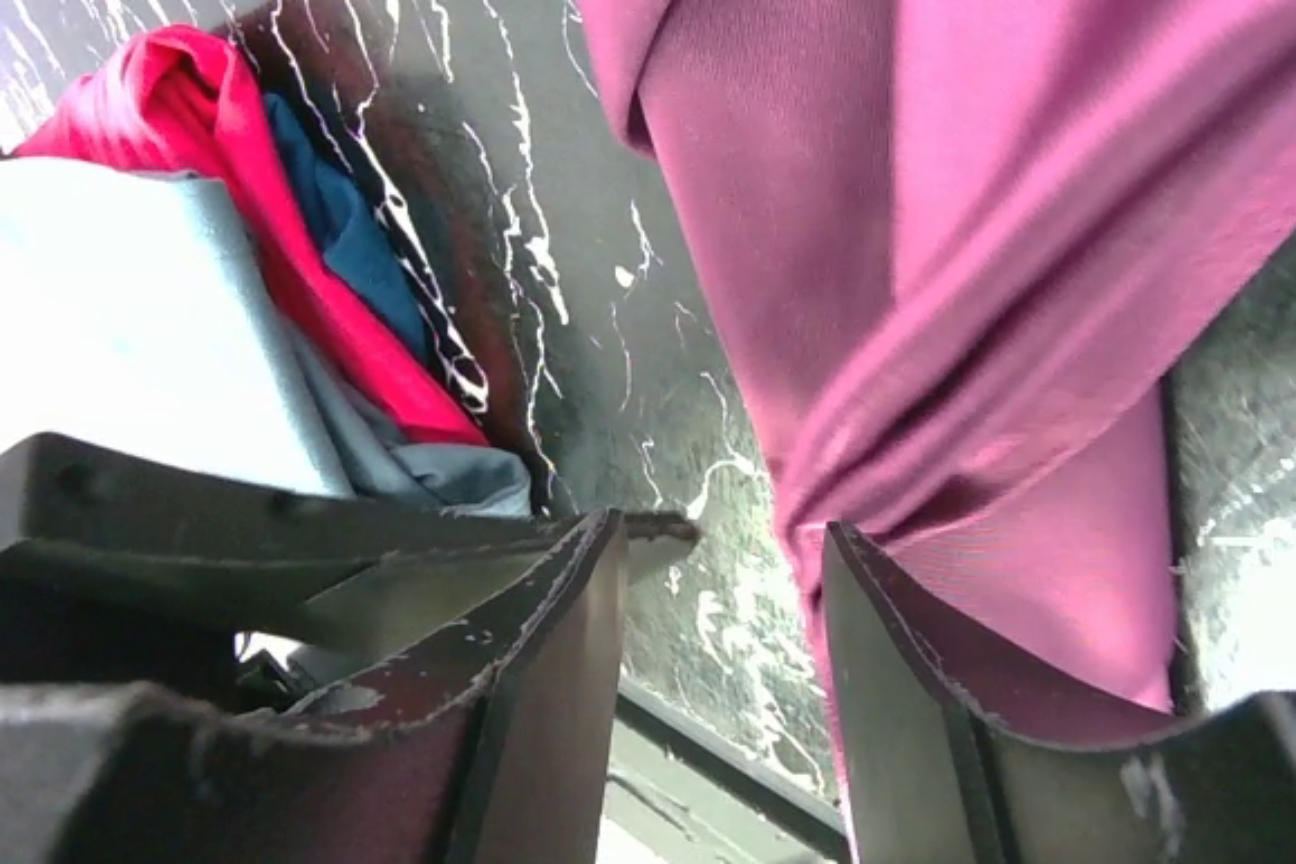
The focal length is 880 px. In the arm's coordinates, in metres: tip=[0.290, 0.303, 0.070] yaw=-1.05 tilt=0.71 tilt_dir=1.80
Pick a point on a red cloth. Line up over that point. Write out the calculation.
Red cloth: pixel (171, 104)
Spot straight below the gripper: (891, 377)
Gap right in the image ≈ -0.229 m
Gap up in the image ≈ 0.019 m
Image right, in the arm's axes = (cos(yaw), sin(yaw)) = (cos(-1.05), sin(-1.05)) = (0.498, -0.867)
Image up, in the arm's axes = (-sin(yaw), cos(yaw)) = (0.867, 0.498)
Move = gap right × image right + gap up × image up = -0.229 × (0.498, -0.867) + 0.019 × (0.867, 0.498) = (-0.098, 0.208) m
Goal = tip + move = (0.290, 0.303) + (-0.098, 0.208) = (0.192, 0.511) m
Distance to move = √((-0.098)² + 0.208²) = 0.230 m
Lined up before moving (within 0.02 m)? 0.230 ≥ 0.02, so no
